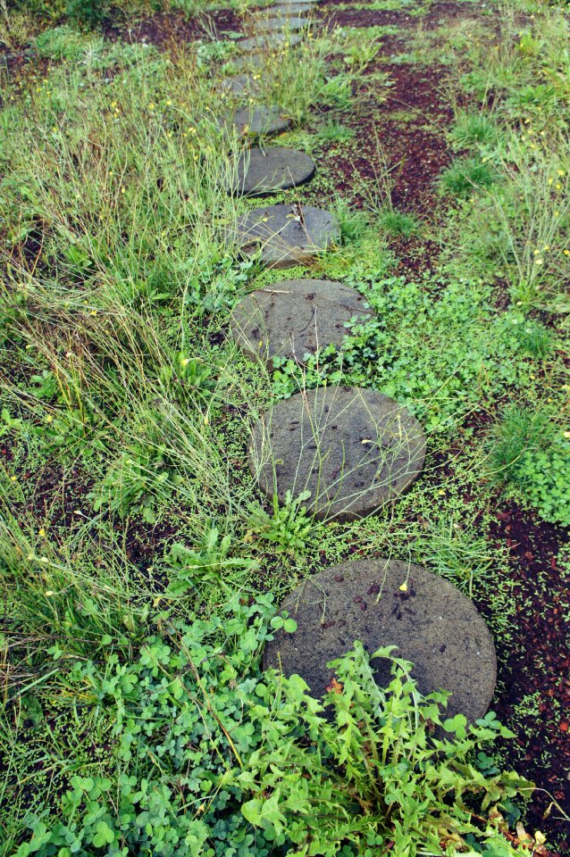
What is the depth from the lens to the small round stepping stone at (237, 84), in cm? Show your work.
Opposite edges: (222, 88), (255, 82)
Actual size parallel to the image plane ≈ 26.3 cm
Apparent size = √((255 − 222)² + (88 − 82)²) = 34 px
Focal length ≈ 620 px
Depth = focal length × actual size ÷ apparent size = 620 × 26.3 ÷ 34 = 479.6 cm
